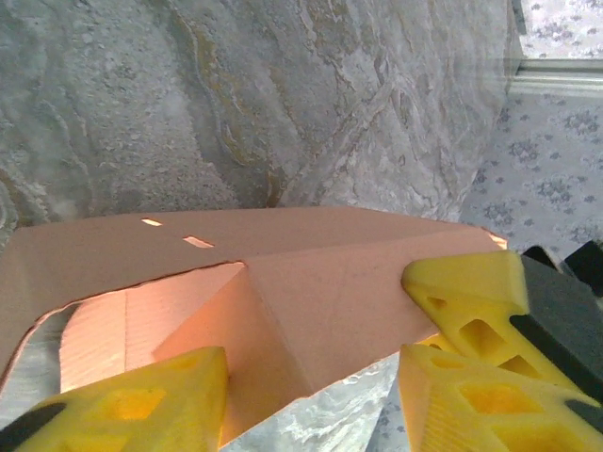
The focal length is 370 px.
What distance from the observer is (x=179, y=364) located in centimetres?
7.9

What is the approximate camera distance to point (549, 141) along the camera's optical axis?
60.0 cm

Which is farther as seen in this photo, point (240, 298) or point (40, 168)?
point (40, 168)

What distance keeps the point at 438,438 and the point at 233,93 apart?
20.4 cm

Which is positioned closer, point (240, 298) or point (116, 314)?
point (240, 298)

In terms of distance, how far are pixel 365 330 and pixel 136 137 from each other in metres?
0.151

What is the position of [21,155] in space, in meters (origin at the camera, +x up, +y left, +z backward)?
(0.030, 0.120, -0.154)

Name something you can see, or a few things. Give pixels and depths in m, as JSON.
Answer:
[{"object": "box", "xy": [311, 292], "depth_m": 0.102}]

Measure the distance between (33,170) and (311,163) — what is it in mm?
179

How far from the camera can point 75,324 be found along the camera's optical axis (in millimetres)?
186

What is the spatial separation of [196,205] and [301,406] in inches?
10.63

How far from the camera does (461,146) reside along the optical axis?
1.612 ft

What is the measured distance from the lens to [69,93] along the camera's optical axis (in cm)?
16.0

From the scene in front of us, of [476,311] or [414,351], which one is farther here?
[476,311]

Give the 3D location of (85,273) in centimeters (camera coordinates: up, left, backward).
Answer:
(-1.2, 5.8, -9.6)

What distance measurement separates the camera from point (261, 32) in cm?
22.0

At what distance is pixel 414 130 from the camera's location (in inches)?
15.24

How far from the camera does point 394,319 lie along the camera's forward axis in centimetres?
11.3
